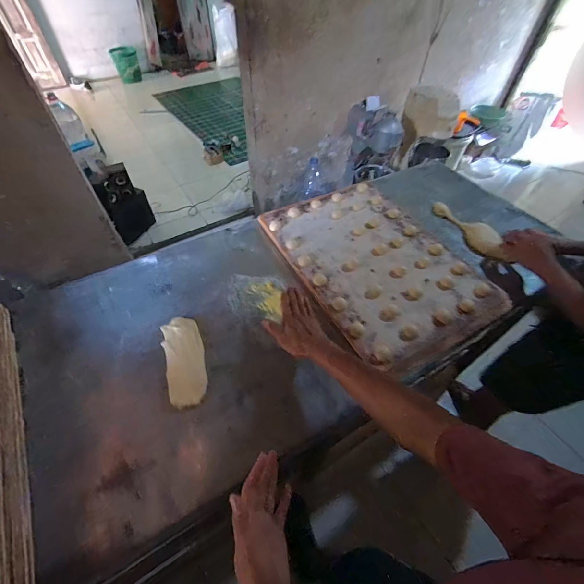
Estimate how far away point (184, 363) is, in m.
0.646
